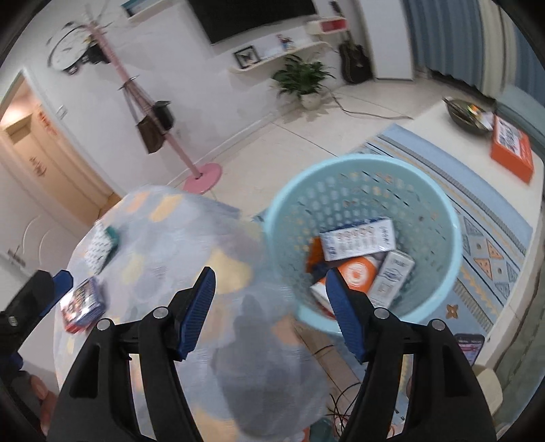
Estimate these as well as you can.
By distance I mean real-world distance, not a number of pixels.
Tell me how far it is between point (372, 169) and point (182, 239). 29 centimetres or so.
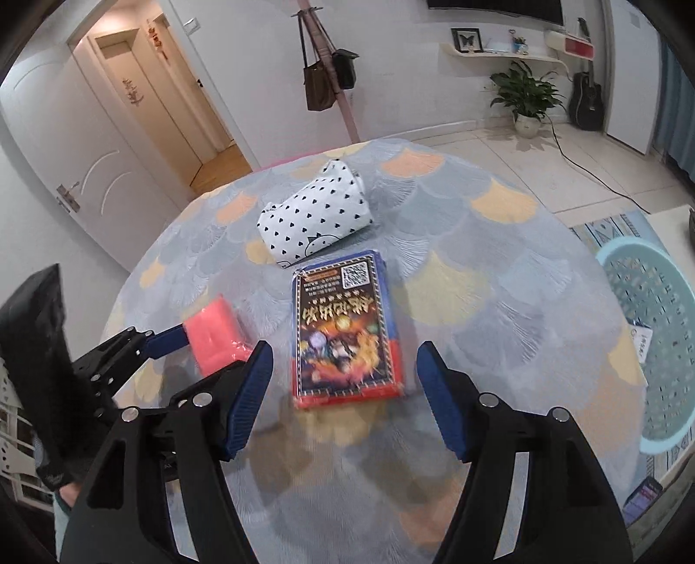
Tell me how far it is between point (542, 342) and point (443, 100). 176 centimetres or so.
